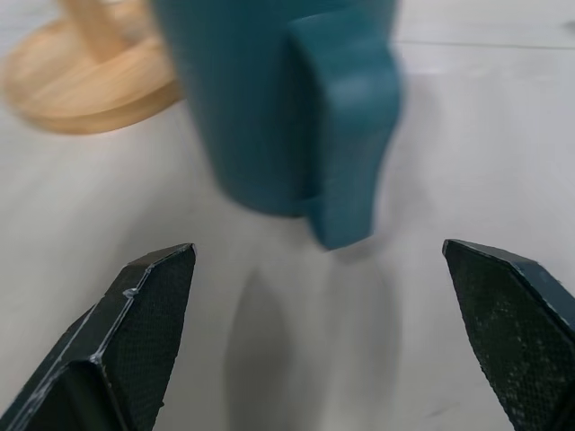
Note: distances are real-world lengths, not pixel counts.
point-to-point distance the point at (489, 280)–the point at (180, 335): 7.3 centimeters
depth at the point at (100, 217): 14.6 centimeters
distance from camera to the point at (77, 206): 15.2 centimeters
